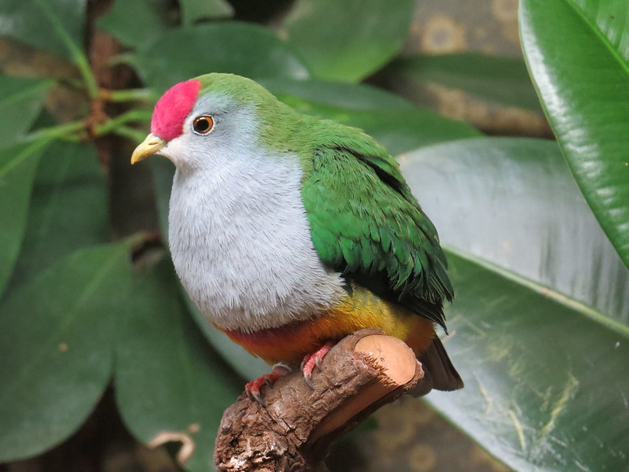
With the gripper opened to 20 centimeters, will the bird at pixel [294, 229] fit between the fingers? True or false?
True.
